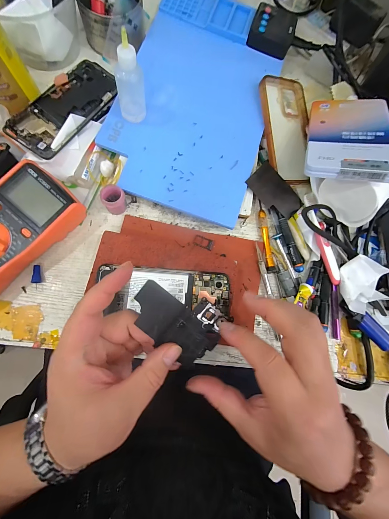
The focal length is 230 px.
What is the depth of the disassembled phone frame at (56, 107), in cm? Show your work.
Endpoints: (21, 146), (108, 72)
Real size ≈ 16.0 cm
Apparent size = √((108 - 21)² + (146 - 72)²) = 114 px
Depth = focal length · real size / apparent size = 230 · 16.0 / 114 = 32.3 cm
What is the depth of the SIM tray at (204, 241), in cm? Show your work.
Endpoints: (193, 238), (213, 246)
Real size ≈ 2.9 cm
Apparent size = √((213 - 193)² + (246 - 238)²) = 22 px
Depth = focal length · real size / apparent size = 230 · 2.9 / 22 = 30.3 cm
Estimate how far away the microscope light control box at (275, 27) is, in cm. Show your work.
Endpoints: (281, 8), (265, 54)
Real size ≈ 8.0 cm
Apparent size = √((281 - 265)² + (54 - 8)²) = 49 px
Depth = focal length · real size / apparent size = 230 · 8.0 / 49 = 37.6 cm
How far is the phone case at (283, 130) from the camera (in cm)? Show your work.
Endpoints: (280, 77), (294, 184)
Real size ≈ 17.1 cm
Apparent size = √((294 - 280)² + (184 - 77)²) = 108 px
Depth = focal length · real size / apparent size = 230 · 17.1 / 108 = 36.4 cm
